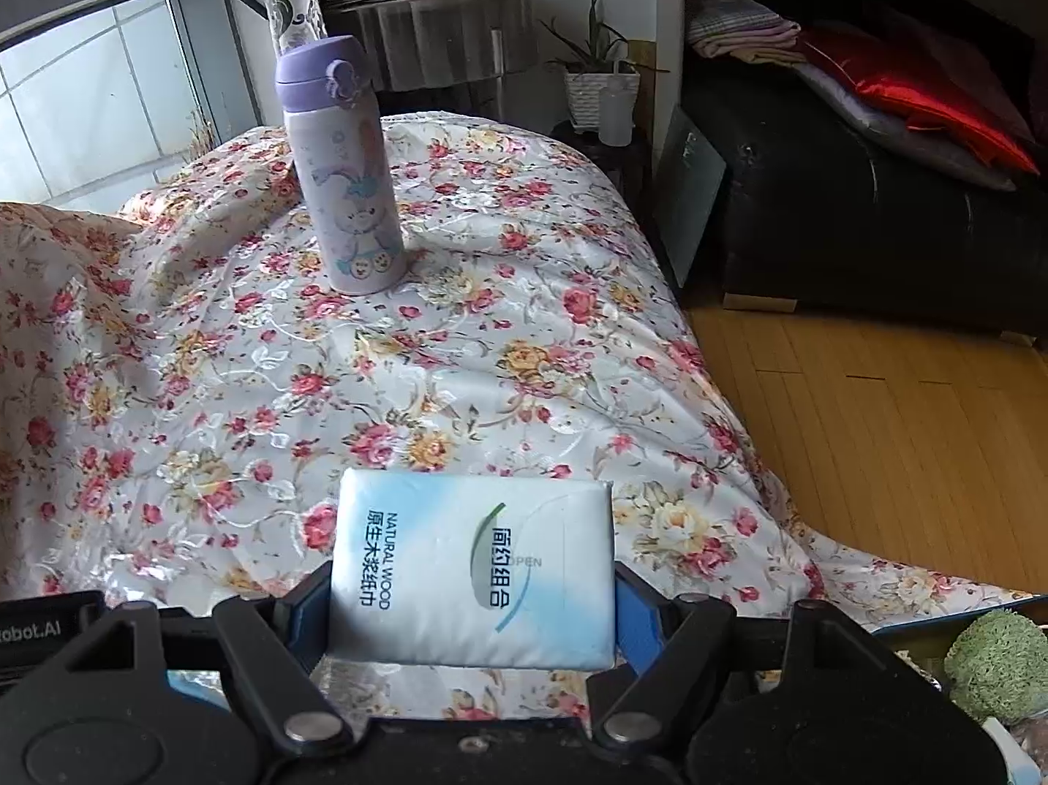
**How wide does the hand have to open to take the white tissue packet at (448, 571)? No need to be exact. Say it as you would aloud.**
five centimetres

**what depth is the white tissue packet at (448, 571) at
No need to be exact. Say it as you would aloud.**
twelve centimetres

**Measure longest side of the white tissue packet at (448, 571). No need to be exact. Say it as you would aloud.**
seven centimetres

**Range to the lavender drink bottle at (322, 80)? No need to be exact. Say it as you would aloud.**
twenty-five centimetres

